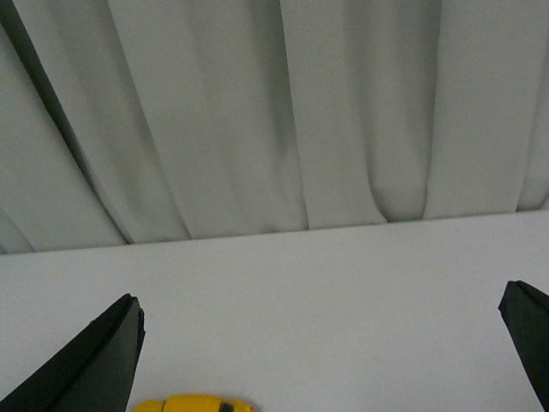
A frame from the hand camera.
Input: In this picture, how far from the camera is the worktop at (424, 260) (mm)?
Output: 461 millimetres
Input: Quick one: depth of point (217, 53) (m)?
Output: 0.376 metres
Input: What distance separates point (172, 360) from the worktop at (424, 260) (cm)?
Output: 26.6 centimetres
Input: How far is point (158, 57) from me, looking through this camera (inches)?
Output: 14.7 inches
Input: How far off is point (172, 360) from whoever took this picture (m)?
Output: 0.410 metres
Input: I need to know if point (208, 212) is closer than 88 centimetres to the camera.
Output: yep
